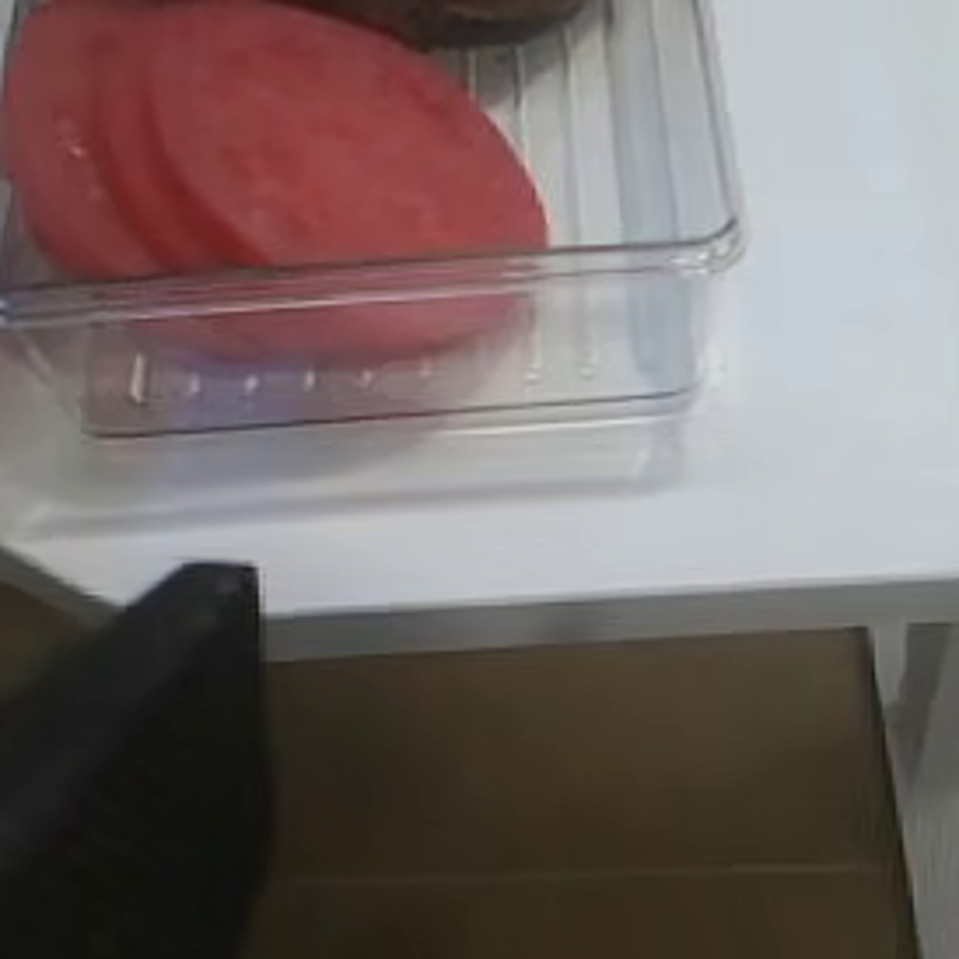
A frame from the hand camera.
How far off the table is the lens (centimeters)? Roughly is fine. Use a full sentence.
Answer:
The lens's height over the table is 27cm.
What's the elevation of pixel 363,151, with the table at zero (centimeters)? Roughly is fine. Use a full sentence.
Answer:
Pixel 363,151 is 3cm above the table.
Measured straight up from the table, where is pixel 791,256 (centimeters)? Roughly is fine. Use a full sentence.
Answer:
Relative to the table, the height of pixel 791,256 is 0cm.
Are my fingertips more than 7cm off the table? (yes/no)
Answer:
yes
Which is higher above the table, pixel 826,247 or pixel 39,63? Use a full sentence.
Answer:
Of pixel 826,247 and pixel 39,63, pixel 39,63 is higher.
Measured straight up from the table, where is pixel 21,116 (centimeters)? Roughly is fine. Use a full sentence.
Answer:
Relative to the table, the height of pixel 21,116 is 5cm.
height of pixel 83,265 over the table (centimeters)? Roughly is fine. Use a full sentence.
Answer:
Measured up from the table, pixel 83,265 is at 4cm.
